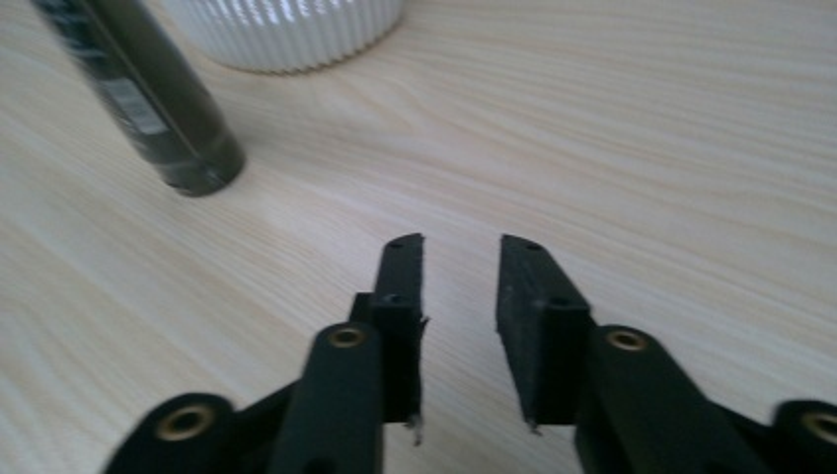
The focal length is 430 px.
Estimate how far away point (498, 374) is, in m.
0.14
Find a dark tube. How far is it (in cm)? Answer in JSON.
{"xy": [149, 97], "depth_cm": 15.3}
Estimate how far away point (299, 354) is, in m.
0.15
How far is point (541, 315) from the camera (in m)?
0.07
